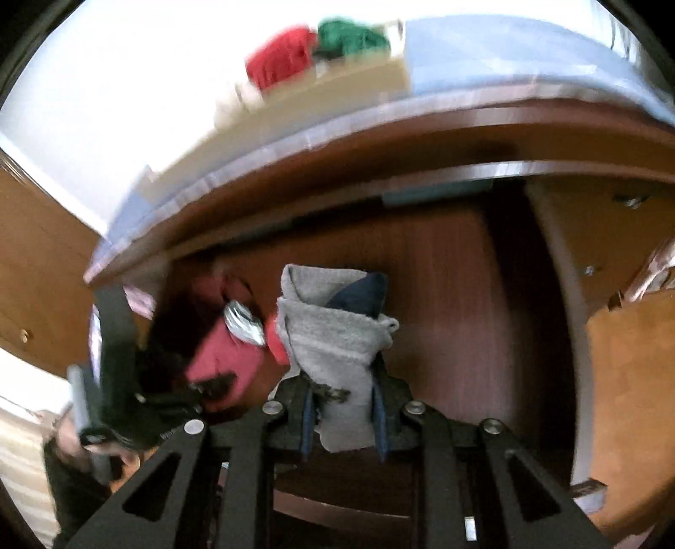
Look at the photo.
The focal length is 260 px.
### Identify the one closer to the camera: the tan board at (295, 110) or pixel (263, 210). Reply in plain English.
The tan board at (295, 110) is nearer.

### What's the distance from my viewpoint to pixel (304, 155)? A rough figure will do. Reply in plain English.
Depth: 0.13 metres.

### Could you work out the distance between pixel (304, 155) and the tan board at (295, 110)? A rough figure will do. Reply in plain English.
Just about 0.03 metres.

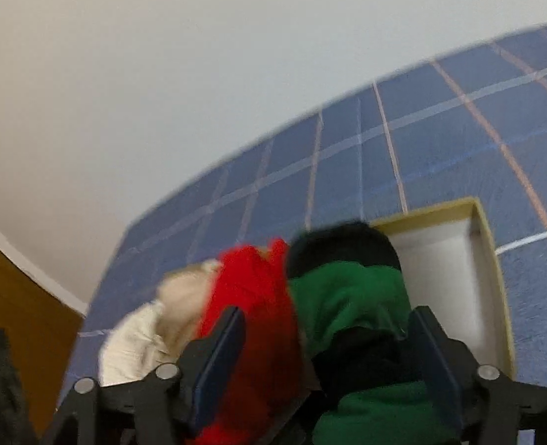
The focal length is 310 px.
### Identify the one closer to the camera: pixel (310, 223) or pixel (392, 421). Reply in plain English.
Pixel (392, 421) is nearer.

### What's the distance from my viewpoint to pixel (96, 312)? A rough figure will do. Reply in plain English.
Depth: 0.49 metres.

### Could you work out the distance between pixel (476, 160) and pixel (310, 223)? A rough figure will do. Reply in plain English.
Just about 0.14 metres.

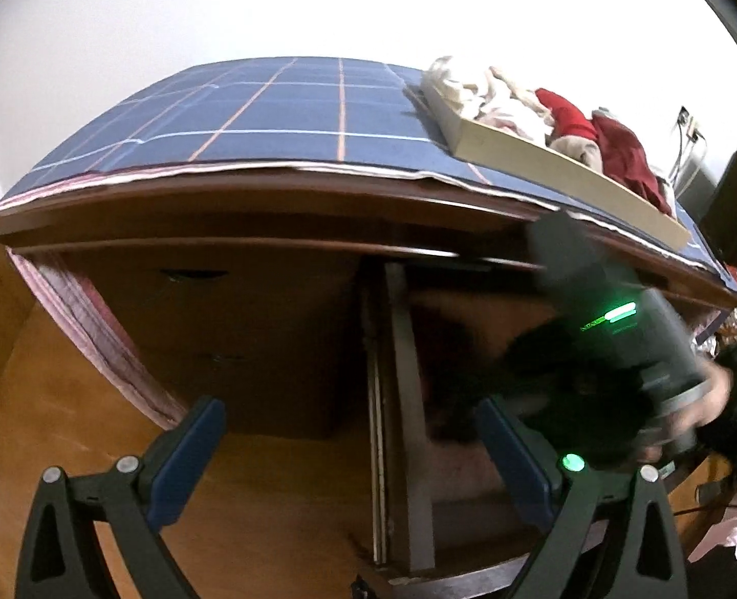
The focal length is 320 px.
### Identify the one closer to the camera: the drawer at (404, 369) or pixel (207, 436). Reply in plain English.
Pixel (207, 436) is nearer.

### What's the distance from my viewpoint to the brown wooden chest at (215, 318)? A rough figure will do. Reply in plain English.
Depth: 0.30 metres.

### Could you work out the distance between pixel (247, 532) and the brown wooden chest at (215, 318)? A rough figure will do. Reply in plain English.
Just about 0.60 metres.

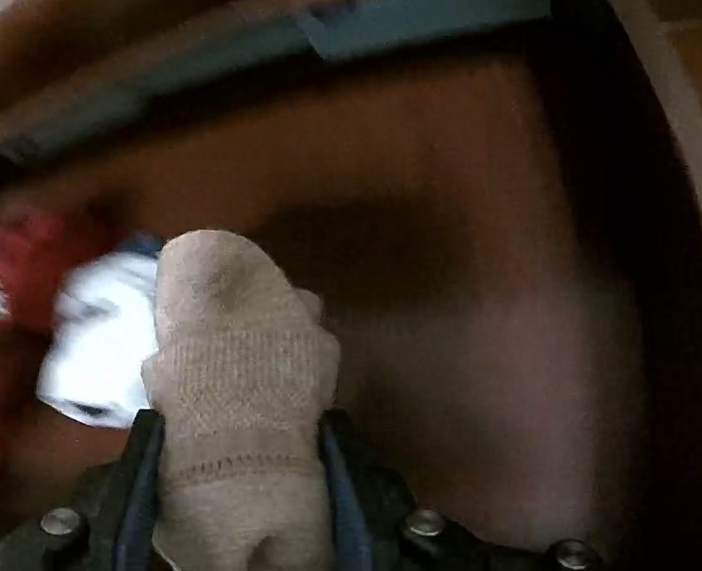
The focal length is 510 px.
### Identify the one closer to the camera: pixel (127, 315) or pixel (189, 395). Reply in plain English.
Pixel (189, 395) is nearer.

### What's the distance from my viewpoint to the beige sock at (245, 378)? A rough figure will do. Reply in plain English.
Depth: 0.11 metres.

### Could you work out the distance between the beige sock at (245, 378) and pixel (413, 454)? A rough figure will do. Reply in plain English.
Just about 0.07 metres.

